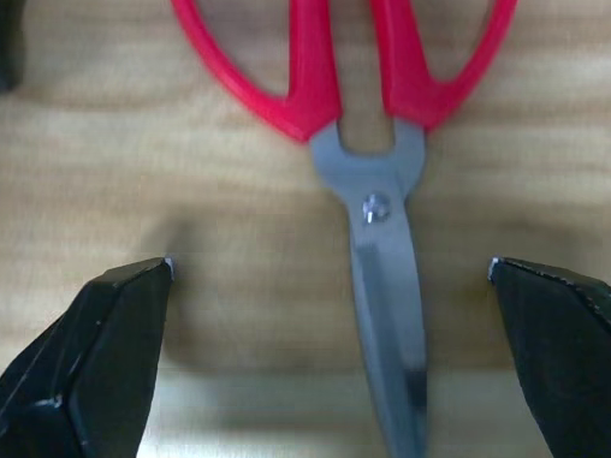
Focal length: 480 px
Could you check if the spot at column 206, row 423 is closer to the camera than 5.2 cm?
no
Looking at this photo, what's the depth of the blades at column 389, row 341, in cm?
9.9 cm
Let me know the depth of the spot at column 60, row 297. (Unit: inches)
4.1 in
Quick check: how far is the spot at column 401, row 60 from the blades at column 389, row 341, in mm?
64 mm
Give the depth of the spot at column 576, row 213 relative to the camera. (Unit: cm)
11.3 cm
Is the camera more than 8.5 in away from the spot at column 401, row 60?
no
